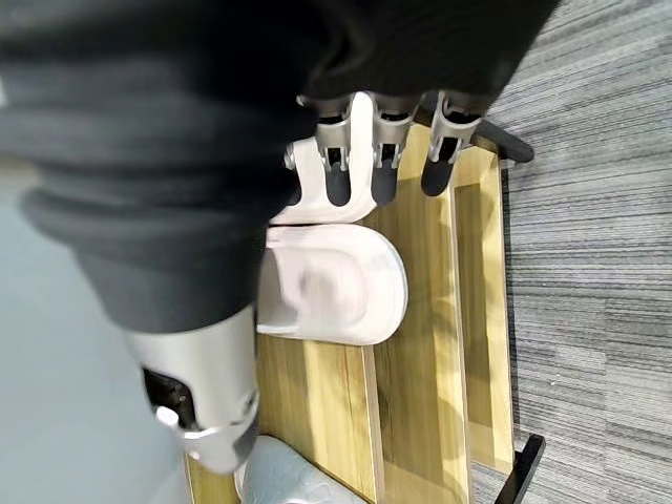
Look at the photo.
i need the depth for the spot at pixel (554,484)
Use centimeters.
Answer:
60.4 centimeters
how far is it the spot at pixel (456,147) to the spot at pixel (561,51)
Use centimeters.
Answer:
58.6 centimeters
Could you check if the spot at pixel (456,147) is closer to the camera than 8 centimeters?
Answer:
No
